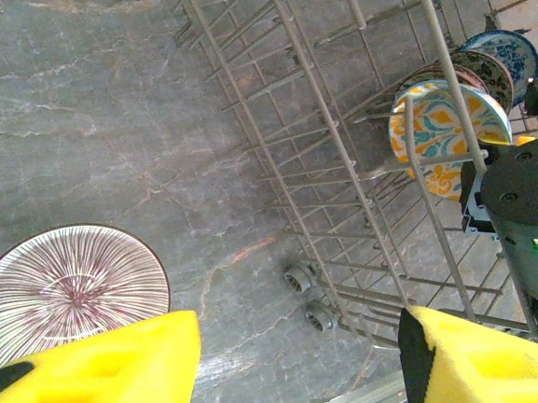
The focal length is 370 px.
From the wrist camera, does the striped bowl near <75, 284> show up left or right of the gripper?
left
If we only count the gripper's forward direction, how far is the striped bowl near <75, 284> from the fingertips?
roughly 5.6 inches
